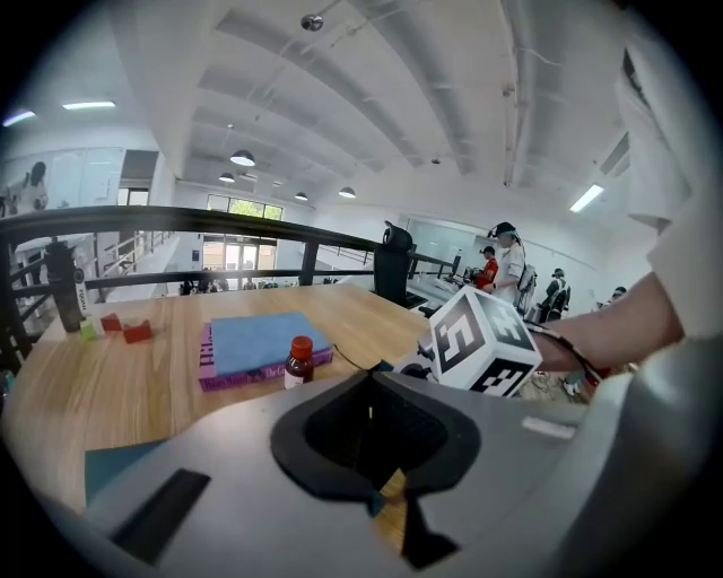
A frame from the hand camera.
Between point (506, 349) and point (328, 257), what's closest to the camera?
Point (506, 349).
Is it the case that point (436, 178) lies farther from the camera than point (350, 165)? (yes/no)
No.
Tell me which of point (506, 172) and point (288, 203) is more distant from the lens.
Point (288, 203).
I need to know if point (513, 374) is closer than 0.06 meters to the camera. (yes/no)
No.
What's the 3D distance point (436, 178) to point (506, 349)?
5.50 meters.
